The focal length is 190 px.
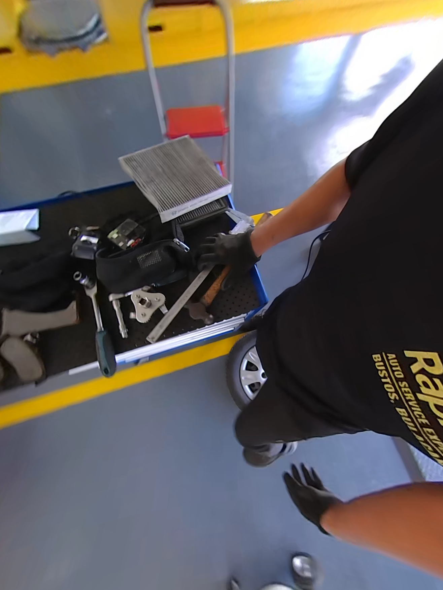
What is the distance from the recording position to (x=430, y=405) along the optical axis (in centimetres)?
14.7

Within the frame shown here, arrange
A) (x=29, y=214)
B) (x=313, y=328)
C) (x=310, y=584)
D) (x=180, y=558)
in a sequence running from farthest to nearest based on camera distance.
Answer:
(x=180, y=558) > (x=310, y=584) > (x=29, y=214) > (x=313, y=328)

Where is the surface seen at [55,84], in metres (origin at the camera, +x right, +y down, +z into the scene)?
(-0.967, -1.223, 1.087)

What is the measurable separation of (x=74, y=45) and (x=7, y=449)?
7.679 feet

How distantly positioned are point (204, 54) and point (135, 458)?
3123 mm

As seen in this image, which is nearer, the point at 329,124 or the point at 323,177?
the point at 323,177

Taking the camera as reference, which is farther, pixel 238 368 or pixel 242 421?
pixel 238 368

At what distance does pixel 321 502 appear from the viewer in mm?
390

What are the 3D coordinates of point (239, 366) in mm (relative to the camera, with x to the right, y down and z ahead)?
(111, 440, 1152)

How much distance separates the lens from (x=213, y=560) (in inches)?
40.66

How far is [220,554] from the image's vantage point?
104.5cm

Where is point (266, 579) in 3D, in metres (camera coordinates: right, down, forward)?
(0.234, 1.473, 0.967)

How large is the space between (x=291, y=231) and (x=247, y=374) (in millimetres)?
953

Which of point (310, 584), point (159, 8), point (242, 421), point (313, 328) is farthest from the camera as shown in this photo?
point (310, 584)

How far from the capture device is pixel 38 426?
4.605 feet

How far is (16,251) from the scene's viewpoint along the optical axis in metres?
0.474

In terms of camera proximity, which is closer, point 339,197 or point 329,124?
point 339,197

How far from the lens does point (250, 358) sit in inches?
45.69

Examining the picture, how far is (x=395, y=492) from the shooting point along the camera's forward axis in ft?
1.018

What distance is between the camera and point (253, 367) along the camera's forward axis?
45.20 inches

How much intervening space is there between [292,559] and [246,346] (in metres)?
1.128

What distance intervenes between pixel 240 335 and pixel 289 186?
146.8 centimetres

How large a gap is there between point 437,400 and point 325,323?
0.219 meters
